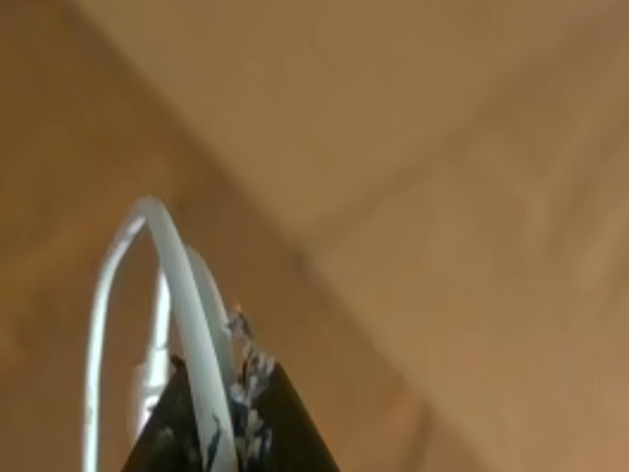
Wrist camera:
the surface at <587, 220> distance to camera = 39.1 cm
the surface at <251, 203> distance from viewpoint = 49.3 cm
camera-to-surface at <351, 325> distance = 49.5 cm
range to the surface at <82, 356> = 38.2 cm
